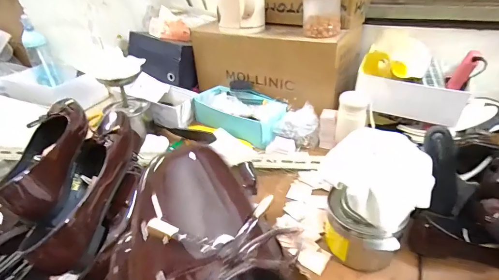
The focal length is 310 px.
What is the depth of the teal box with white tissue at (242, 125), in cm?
100.3
